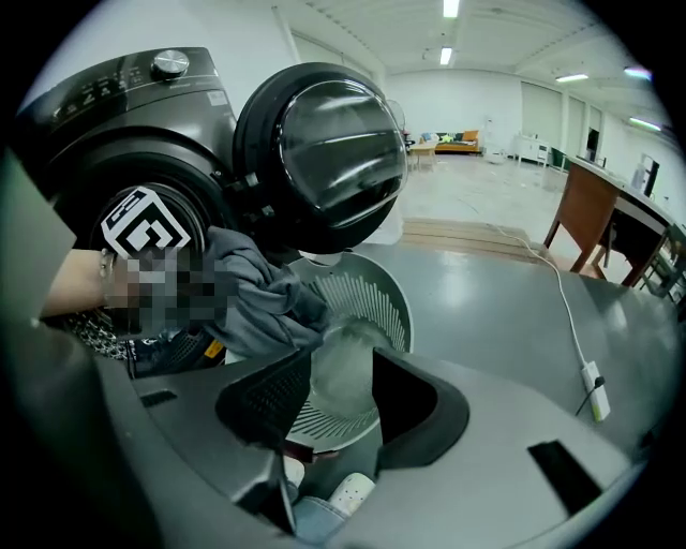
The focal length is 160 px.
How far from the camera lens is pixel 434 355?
37.1cm

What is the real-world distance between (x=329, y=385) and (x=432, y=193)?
87.57 inches

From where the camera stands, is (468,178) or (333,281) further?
(468,178)

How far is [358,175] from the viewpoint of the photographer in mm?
323

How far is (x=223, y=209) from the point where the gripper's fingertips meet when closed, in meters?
0.32

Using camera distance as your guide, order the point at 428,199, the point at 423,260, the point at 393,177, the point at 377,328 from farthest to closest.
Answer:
the point at 428,199 > the point at 423,260 > the point at 377,328 > the point at 393,177

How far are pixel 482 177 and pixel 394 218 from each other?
2.57m

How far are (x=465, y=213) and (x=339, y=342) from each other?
1637mm

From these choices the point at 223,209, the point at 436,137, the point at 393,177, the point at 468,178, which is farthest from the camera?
the point at 436,137

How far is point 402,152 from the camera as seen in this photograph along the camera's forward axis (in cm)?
36.3

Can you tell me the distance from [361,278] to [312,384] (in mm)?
355

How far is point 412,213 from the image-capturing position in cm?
149.0

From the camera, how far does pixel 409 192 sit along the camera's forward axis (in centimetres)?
194.0

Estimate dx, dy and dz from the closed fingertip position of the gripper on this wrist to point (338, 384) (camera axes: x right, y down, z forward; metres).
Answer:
(-0.008, 0.274, 0.303)

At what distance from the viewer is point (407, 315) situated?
0.21 m

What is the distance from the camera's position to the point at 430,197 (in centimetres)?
169.8

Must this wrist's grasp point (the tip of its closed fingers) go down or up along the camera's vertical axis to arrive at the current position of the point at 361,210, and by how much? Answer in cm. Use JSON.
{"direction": "up", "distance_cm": 19.2}

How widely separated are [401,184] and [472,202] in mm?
1707

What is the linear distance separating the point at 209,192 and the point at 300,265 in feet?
0.80

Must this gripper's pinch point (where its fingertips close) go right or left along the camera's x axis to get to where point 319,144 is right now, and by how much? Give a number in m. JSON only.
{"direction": "left", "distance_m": 0.037}

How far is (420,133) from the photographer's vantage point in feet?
11.67

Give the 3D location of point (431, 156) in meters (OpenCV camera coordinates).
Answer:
(1.645, -2.154, 2.422)

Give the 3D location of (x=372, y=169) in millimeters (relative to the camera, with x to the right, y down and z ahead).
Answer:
(68, -236, 338)

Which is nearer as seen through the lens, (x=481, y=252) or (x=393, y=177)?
(x=393, y=177)

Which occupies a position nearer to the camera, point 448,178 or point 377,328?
point 377,328

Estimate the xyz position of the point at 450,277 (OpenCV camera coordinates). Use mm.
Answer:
(407, 23, 547)

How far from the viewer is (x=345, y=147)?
0.925 feet
